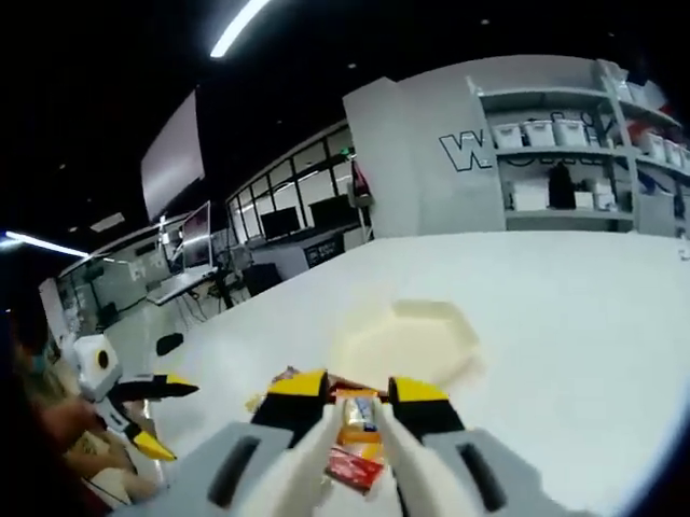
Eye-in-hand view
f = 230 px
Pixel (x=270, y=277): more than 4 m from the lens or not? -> no
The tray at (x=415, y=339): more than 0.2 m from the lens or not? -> yes
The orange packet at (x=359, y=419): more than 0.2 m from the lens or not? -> no
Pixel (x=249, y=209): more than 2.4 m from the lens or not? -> yes
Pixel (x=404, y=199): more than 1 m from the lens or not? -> yes
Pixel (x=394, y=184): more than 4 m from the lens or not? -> no
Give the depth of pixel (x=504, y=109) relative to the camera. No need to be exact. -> 1.5 m
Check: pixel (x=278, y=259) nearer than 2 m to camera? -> no
